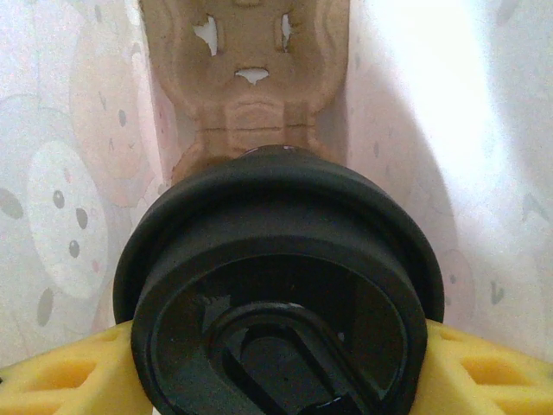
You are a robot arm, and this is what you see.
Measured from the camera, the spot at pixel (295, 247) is 66 millimetres away.
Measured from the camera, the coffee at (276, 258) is 69 millimetres away.
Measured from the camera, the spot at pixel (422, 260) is 85 millimetres away.
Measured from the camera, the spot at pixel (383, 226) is 82 millimetres away.
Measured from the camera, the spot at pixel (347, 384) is 79 millimetres away.
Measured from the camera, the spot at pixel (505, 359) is 71 millimetres away.
